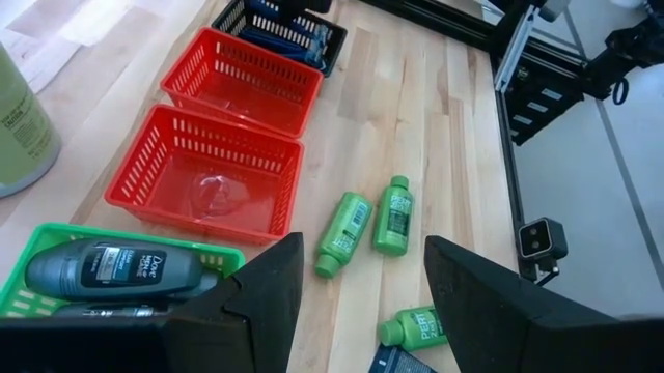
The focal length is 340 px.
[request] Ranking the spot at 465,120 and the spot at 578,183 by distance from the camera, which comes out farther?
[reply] the spot at 578,183
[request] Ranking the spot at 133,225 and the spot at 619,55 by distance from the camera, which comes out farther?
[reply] the spot at 619,55
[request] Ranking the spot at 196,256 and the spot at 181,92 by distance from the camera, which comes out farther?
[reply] the spot at 181,92
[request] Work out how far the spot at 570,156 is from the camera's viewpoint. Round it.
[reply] 2.11 m
